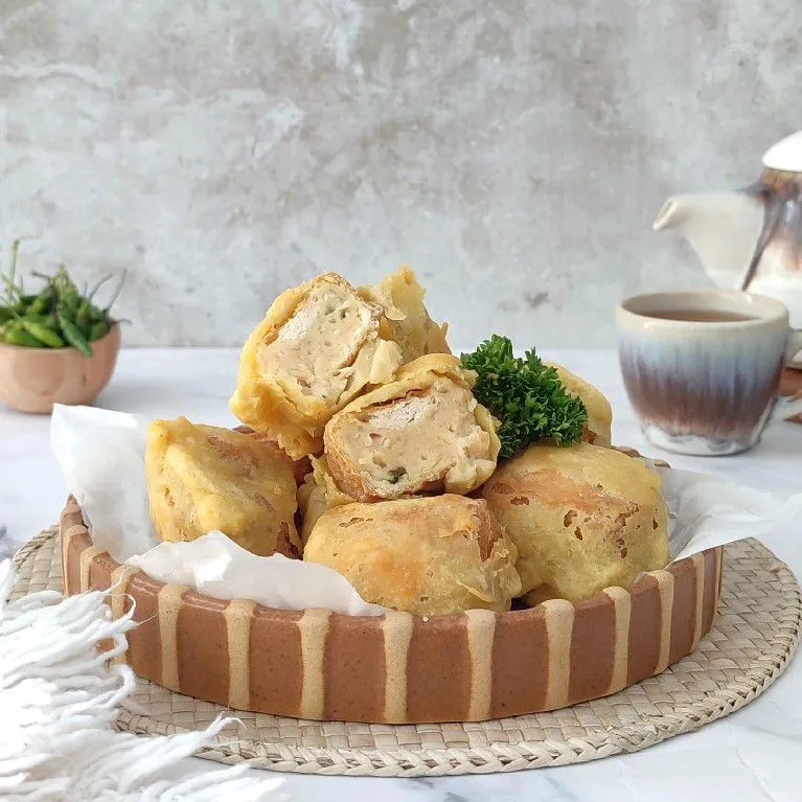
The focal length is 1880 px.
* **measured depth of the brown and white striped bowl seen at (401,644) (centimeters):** 53.6
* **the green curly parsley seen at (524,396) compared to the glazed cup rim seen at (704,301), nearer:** green curly parsley
